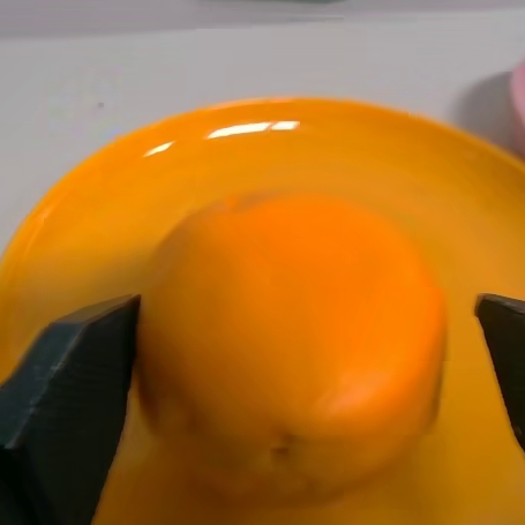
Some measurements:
depth reading for the orange seen at (x=291, y=320):
7.6 cm
breadth of the orange seen at (x=291, y=320):
5.9 cm
